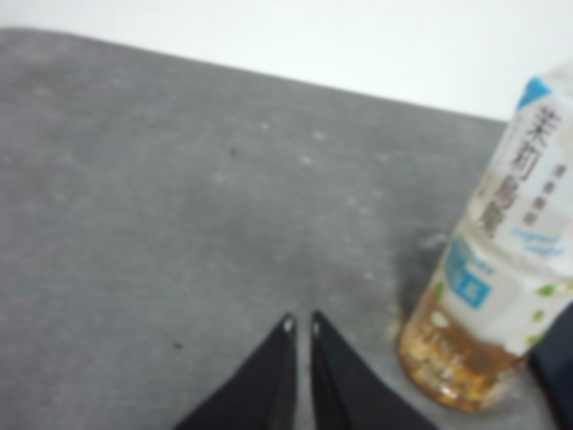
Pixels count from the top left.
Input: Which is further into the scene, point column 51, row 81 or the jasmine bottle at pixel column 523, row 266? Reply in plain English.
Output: Point column 51, row 81 is more distant.
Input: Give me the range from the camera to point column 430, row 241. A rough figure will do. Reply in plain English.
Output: Maybe 387 millimeters.
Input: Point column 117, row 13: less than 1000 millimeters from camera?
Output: yes
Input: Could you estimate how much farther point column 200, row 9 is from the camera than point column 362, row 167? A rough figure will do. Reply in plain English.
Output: Depth difference is 148 millimeters.
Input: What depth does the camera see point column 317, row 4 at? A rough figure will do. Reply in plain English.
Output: 627 millimeters, roughly.
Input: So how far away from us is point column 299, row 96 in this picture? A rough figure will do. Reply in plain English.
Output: 632 millimeters or so.
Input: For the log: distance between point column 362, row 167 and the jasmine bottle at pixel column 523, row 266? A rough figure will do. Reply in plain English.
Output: About 298 millimeters, straight-line.
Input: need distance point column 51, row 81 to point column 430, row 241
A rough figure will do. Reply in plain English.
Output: I'd say 433 millimeters.
